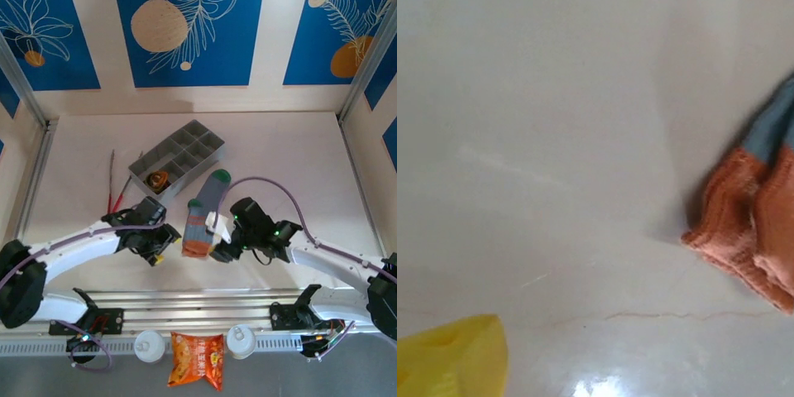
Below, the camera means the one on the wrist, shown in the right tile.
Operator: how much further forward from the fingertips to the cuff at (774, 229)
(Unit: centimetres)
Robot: around 5.7 cm
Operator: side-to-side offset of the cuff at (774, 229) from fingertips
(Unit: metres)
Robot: right 0.038 m
